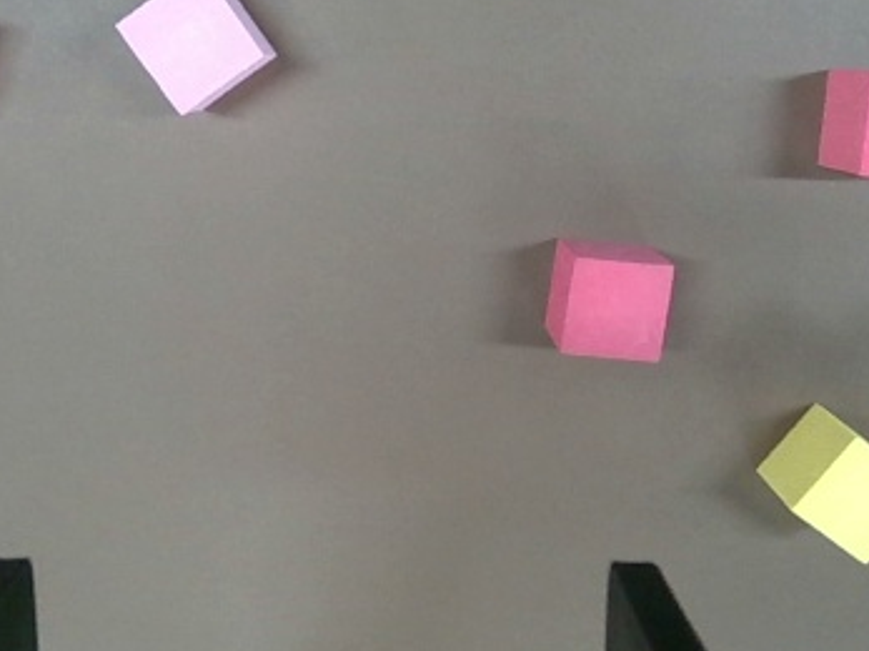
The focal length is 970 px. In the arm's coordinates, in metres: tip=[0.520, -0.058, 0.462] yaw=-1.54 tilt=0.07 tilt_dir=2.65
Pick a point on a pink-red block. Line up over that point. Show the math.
Pink-red block: at (609, 289)
Spot straight below the gripper: (391, 239)
Gap right in the picture: about 0.129 m
Gap up in the picture: about -0.024 m
Picture right, in the arm's axes = (cos(yaw), sin(yaw)) = (cos(-1.54), sin(-1.54)) = (0.031, -1.000)
Picture up, in the arm's axes = (-sin(yaw), cos(yaw)) = (1.000, 0.031)
Move = gap right * picture right + gap up * picture up = 0.129 * (0.031, -1.000) + (-0.024) * (1.000, 0.031) = (-0.020, -0.130) m
Goal = tip + move = (0.520, -0.058) + (-0.020, -0.130) = (0.500, -0.188) m
Distance to move = sqrt((-0.020)^2 + (-0.130)^2) = 0.132 m
Lined up to begin with (within 0.02 m)? 0.132 >= 0.02, so no
